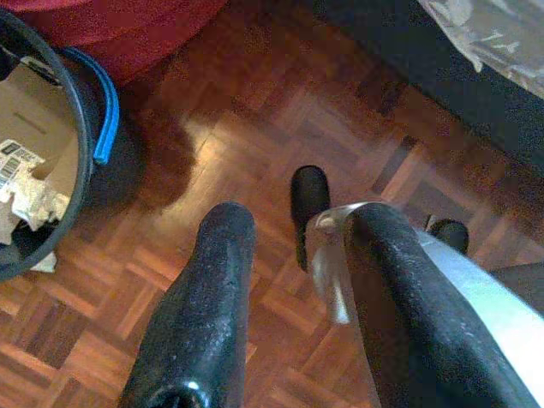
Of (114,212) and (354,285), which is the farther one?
(114,212)

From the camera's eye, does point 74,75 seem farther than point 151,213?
No

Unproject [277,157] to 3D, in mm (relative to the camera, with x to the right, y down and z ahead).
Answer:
(10, -85, 627)

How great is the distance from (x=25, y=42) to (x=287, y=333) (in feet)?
1.92

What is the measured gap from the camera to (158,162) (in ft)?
2.02

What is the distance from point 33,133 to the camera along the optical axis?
1.417 feet

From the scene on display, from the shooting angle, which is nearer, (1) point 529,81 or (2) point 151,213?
(1) point 529,81

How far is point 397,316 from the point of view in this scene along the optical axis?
64 millimetres

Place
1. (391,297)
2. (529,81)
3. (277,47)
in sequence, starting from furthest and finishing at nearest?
1. (277,47)
2. (529,81)
3. (391,297)

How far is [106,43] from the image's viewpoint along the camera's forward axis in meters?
0.41

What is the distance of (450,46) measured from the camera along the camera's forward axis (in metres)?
0.40

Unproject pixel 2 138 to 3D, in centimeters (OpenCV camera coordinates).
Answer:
(-33.5, -8.2, 42.5)

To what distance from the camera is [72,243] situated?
2.045 feet

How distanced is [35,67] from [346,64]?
46.9 cm

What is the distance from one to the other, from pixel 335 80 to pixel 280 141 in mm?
147

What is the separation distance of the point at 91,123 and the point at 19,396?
63.2 centimetres

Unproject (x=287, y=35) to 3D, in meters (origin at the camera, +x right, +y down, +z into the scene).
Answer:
(0.026, -0.295, 0.600)

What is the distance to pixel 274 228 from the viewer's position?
64.0 cm

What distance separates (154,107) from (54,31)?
0.831 ft

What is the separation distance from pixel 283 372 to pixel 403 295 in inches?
26.57

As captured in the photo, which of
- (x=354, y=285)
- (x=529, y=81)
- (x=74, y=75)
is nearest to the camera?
(x=354, y=285)

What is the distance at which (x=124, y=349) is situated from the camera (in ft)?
2.14

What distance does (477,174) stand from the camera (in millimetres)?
635
